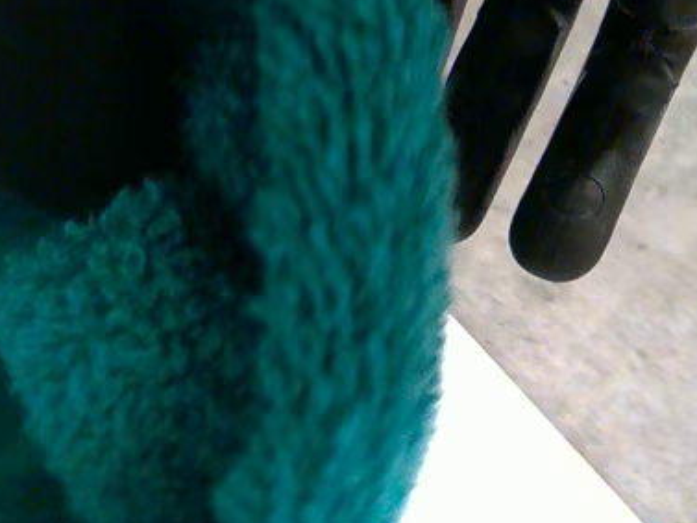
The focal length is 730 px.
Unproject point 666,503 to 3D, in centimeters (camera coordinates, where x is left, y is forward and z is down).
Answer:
(-23.0, 52.8, 17.5)

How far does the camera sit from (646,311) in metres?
0.533

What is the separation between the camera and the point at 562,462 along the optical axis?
505mm

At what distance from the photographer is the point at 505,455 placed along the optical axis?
17.05 inches

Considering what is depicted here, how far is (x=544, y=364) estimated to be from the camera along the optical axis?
0.564 meters

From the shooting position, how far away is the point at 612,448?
54.3 cm

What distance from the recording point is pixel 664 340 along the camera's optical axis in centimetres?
52.8

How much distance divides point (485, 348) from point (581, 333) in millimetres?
75

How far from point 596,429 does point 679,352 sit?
0.274 feet

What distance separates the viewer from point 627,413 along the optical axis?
539 millimetres

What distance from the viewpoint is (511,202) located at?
1.883 feet

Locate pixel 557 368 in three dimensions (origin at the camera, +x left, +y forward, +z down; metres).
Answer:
(-0.160, 0.560, 0.082)

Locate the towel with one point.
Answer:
[250,379]
